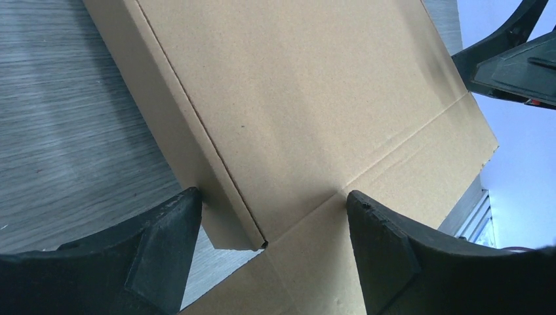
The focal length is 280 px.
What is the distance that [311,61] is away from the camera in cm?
16.7

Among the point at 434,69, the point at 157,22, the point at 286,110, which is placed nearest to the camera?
the point at 157,22

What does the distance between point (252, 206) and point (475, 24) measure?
713mm

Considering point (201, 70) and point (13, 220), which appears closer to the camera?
point (201, 70)

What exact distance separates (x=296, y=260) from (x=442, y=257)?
7.5cm

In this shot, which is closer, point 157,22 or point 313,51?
point 157,22

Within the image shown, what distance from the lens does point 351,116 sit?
0.17 metres

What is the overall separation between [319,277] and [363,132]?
0.292 feet

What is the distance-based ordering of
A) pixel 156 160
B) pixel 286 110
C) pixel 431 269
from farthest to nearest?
pixel 156 160 → pixel 286 110 → pixel 431 269

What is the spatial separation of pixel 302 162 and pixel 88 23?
0.518 feet

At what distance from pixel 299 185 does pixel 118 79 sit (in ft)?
0.46

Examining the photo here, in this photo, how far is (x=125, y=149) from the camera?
7.28 inches

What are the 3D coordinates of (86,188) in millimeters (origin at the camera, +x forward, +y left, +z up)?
(170, 116, -18)

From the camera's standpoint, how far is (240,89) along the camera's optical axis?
137 millimetres

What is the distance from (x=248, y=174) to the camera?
0.13 meters

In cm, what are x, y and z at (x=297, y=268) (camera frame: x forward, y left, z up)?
(12.7, -0.9, -4.9)

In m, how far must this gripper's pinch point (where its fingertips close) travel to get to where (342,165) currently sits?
0.04

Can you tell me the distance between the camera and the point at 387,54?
0.692 ft

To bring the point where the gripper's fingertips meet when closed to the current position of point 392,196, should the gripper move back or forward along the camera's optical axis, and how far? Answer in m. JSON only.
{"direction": "forward", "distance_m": 0.021}

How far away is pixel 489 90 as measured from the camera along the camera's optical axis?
28.4 cm

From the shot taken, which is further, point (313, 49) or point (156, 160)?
point (156, 160)

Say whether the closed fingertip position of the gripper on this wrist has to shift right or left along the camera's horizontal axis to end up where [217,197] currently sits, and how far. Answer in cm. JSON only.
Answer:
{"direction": "left", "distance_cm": 2.5}

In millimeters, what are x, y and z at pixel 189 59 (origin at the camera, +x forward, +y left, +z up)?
(127, 40, 45)

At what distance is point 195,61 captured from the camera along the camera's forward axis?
0.13m

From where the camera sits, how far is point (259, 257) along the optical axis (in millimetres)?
121

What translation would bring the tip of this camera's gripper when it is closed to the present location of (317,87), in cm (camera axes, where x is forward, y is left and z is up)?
(1.4, -2.5, 5.9)

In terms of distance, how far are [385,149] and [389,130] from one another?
0.63 inches
